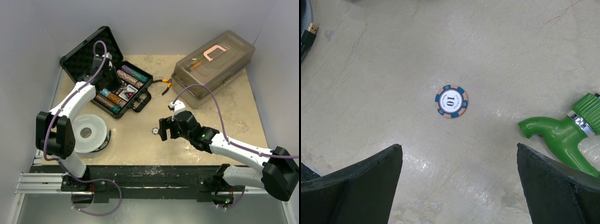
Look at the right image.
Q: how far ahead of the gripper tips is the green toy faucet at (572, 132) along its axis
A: The remaining forward travel before the fingers are even with the green toy faucet at (572, 132) is 3.6 cm.
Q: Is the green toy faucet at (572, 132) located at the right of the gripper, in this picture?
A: yes
